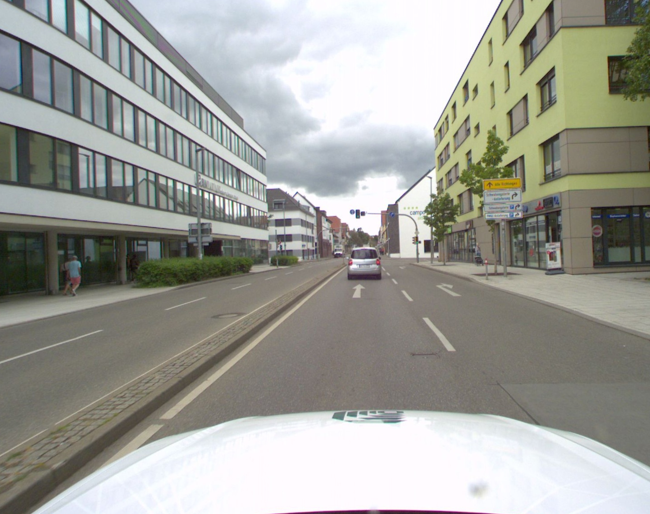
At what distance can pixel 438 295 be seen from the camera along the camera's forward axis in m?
14.0

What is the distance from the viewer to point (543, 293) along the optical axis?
1324 centimetres

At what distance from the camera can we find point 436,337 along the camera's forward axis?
24.0 feet

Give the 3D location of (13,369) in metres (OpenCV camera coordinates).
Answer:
(-4.38, 1.57, 6.68)

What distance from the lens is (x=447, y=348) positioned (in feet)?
21.2

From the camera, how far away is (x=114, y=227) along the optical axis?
71.2 feet

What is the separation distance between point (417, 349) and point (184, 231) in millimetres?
25554

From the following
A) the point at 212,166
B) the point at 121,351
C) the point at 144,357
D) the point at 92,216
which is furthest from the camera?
the point at 212,166

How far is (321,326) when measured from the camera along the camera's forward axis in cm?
873

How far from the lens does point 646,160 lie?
676 inches

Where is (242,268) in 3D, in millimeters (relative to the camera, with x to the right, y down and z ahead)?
(-6456, 870, 35859)

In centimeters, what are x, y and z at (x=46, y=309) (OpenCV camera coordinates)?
(-899, 165, 1517)

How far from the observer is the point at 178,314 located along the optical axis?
38.2 ft

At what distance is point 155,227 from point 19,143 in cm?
1048

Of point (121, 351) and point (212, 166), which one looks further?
point (212, 166)

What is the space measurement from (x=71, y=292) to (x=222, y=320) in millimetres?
12657

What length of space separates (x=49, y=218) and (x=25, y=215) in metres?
1.14

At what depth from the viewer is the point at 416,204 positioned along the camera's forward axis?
252 ft

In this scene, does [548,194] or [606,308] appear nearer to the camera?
[606,308]

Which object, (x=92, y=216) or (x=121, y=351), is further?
(x=92, y=216)

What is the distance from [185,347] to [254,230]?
47042 mm

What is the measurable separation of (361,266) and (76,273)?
12.2 metres

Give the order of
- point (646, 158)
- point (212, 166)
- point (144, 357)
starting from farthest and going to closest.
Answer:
point (212, 166) → point (646, 158) → point (144, 357)
